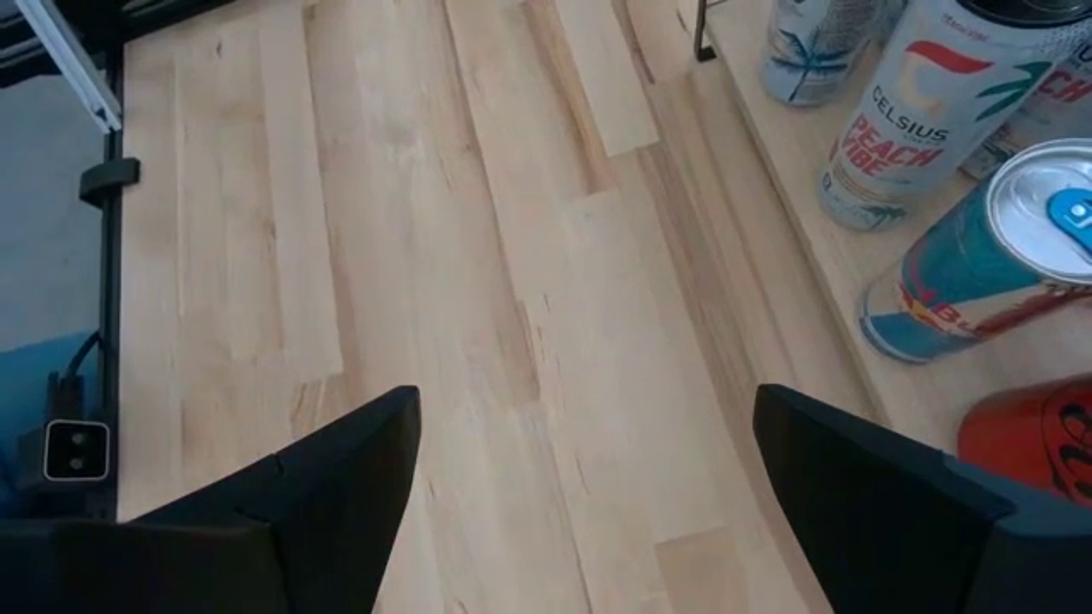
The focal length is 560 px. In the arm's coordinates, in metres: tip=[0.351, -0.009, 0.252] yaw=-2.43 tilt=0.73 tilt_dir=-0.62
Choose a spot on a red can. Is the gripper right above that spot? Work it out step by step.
Red can: at (1026, 432)
Where the gripper would land: (645, 476)
Offset right in the picture ≈ 0.159 m
Offset up in the picture ≈ 0.010 m
Picture right, in the arm's axes = (cos(yaw), sin(yaw)) = (cos(-2.43), sin(-2.43)) = (-0.757, -0.653)
Picture up, in the arm's axes = (-sin(yaw), cos(yaw)) = (0.653, -0.757)
Move = offset right × picture right + offset up × picture up = 0.159 × (-0.757, -0.653) + 0.010 × (0.653, -0.757) = (-0.114, -0.111) m
New position = tip + move = (0.351, -0.009) + (-0.114, -0.111) = (0.237, -0.120) m
Length of the move = √((-0.114)² + (-0.111)²) = 0.159 m
Lined up (within 0.02 m)? 0.159 ≥ 0.02, so no
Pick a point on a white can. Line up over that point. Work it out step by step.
White can: at (1051, 118)
Where the gripper would land: (645, 476)
Offset right in the picture ≈ 0.204 m
Offset up in the picture ≈ 0.154 m
Picture right, in the arm's axes = (cos(yaw), sin(yaw)) = (cos(-2.43), sin(-2.43)) = (-0.757, -0.653)
Picture up, in the arm's axes = (-sin(yaw), cos(yaw)) = (0.653, -0.757)
Move = offset right × picture right + offset up × picture up = 0.204 × (-0.757, -0.653) + 0.154 × (0.653, -0.757) = (-0.054, -0.250) m
New position = tip + move = (0.351, -0.009) + (-0.054, -0.250) = (0.297, -0.259) m
Length of the move = √((-0.054)² + (-0.250)²) = 0.256 m
Lined up already (within 0.02 m)? 0.256 ≥ 0.02, so no
